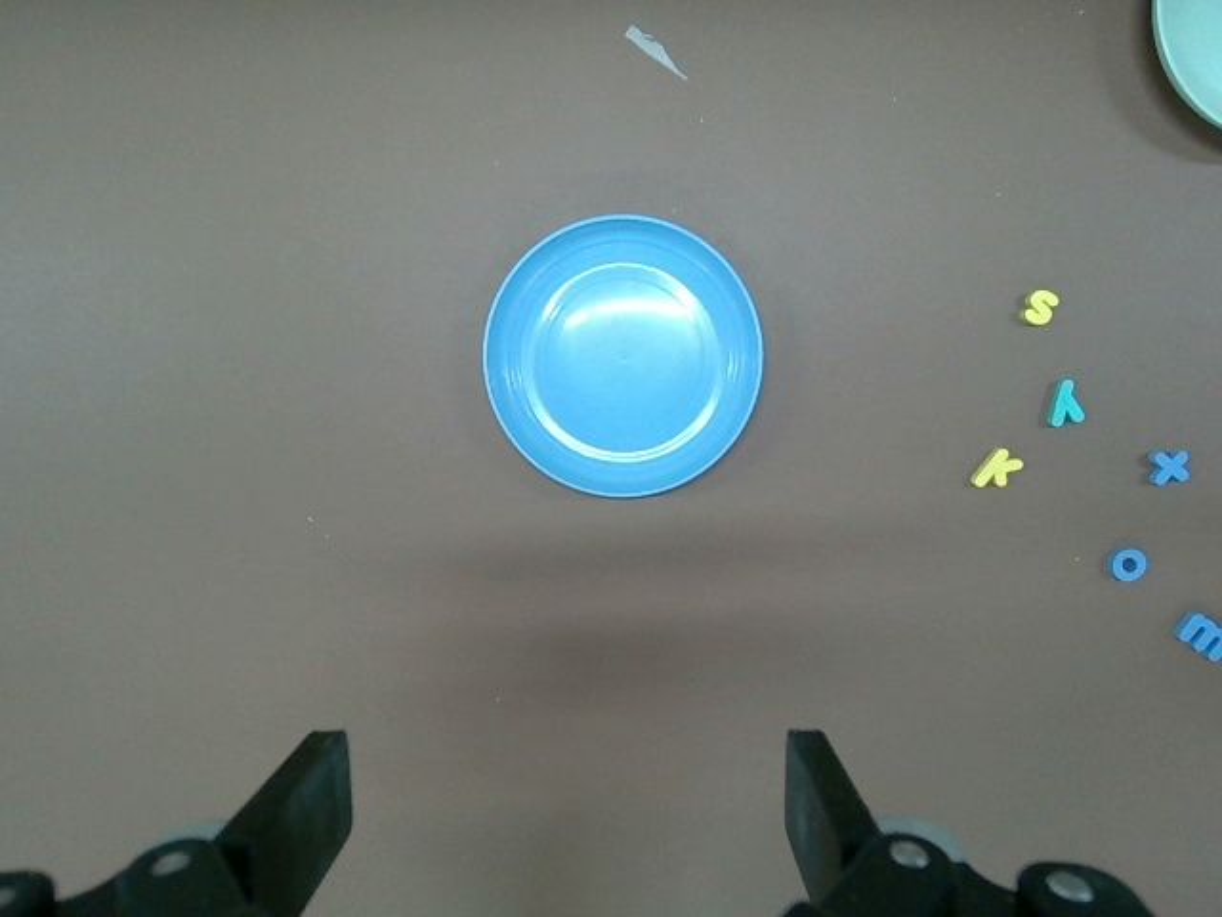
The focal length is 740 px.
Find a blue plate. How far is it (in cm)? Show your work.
Location: (621, 339)
Edges: (623, 216), (623, 495)
Span in pixels = 495 − 216 = 279 px
Actual span ≈ 19.6 cm
Distance = focal length × actual span / span in pixels = 740 × 19.6 / 279 = 52.0 cm
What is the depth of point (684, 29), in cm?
51.6
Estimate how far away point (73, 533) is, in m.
0.573
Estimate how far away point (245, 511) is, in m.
0.567
